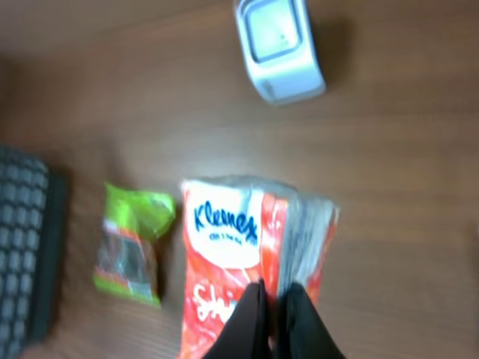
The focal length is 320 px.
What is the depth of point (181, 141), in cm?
52.8
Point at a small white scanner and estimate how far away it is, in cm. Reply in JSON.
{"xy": [273, 25], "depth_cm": 40.6}
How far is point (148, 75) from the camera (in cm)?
59.9
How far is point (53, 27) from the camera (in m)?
0.684
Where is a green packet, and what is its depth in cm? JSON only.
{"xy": [141, 210], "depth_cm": 47.9}
